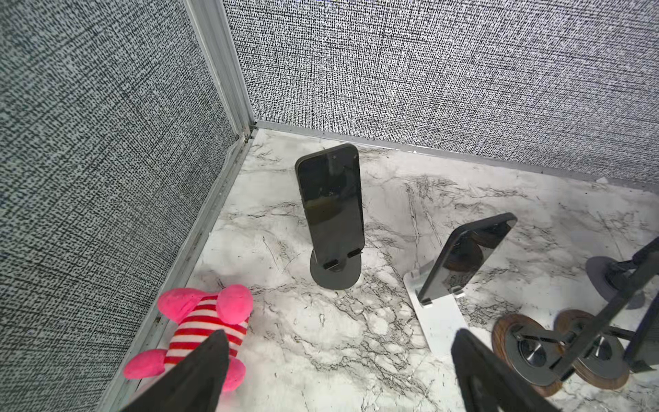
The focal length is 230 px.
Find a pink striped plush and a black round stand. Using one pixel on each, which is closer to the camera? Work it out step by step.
Pink striped plush: at (203, 321), depth: about 26.0 cm
Black round stand: at (335, 275), depth: about 36.2 cm
Comparison: 26.0 < 36.2
Closer to the camera: pink striped plush
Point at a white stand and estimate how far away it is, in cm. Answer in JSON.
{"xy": [442, 321], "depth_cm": 33.3}
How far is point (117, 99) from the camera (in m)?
0.28
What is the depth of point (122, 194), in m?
0.30
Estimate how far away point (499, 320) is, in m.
0.34
